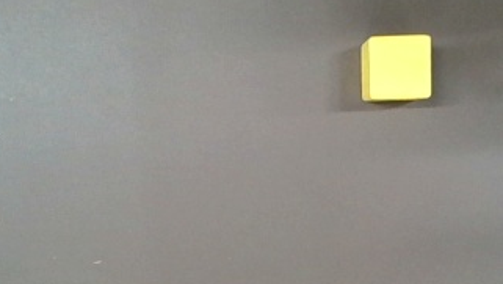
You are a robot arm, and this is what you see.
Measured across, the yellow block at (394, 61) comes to 0.053 m.
